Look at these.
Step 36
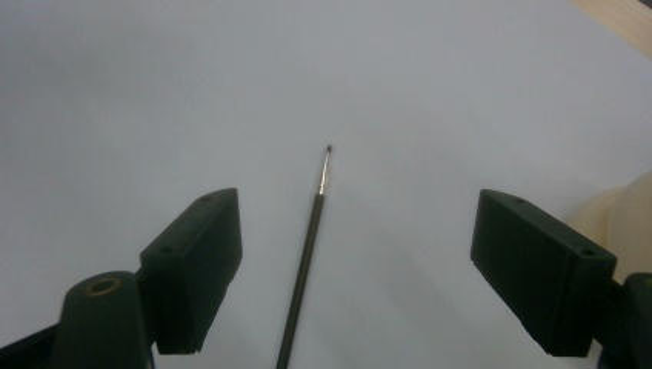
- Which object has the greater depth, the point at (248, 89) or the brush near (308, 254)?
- the point at (248, 89)
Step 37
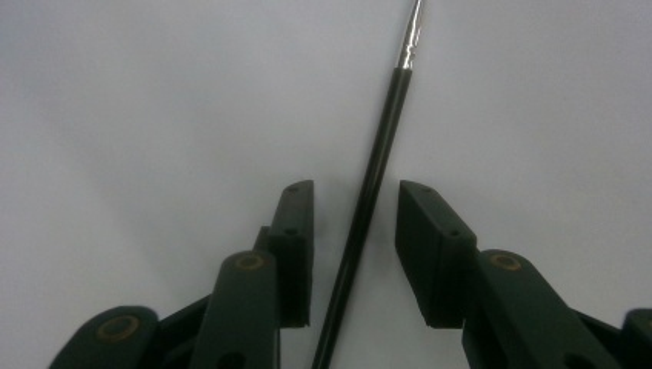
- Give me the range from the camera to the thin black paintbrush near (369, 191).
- 0.114 m
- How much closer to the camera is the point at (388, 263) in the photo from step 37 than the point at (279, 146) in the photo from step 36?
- 0.104 m
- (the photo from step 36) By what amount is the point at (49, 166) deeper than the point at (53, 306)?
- 0.030 m
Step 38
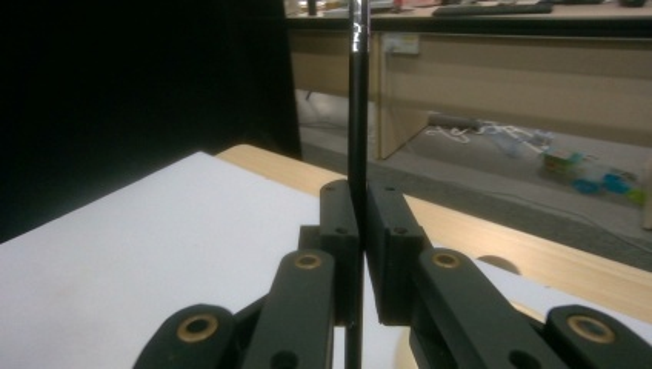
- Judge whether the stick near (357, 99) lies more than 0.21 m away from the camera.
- nope
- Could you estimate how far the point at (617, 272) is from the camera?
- 0.350 m
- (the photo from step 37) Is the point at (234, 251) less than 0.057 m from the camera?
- nope
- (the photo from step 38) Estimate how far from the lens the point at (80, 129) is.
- 0.725 m
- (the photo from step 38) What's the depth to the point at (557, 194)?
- 1.541 m
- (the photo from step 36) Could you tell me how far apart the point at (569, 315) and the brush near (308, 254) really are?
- 0.141 m
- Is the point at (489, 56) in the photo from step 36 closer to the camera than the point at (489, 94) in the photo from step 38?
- yep
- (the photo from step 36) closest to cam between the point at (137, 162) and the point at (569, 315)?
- the point at (569, 315)
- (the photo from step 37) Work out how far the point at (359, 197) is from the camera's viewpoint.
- 0.116 m
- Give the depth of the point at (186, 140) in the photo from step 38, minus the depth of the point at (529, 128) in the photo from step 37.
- 0.881 m
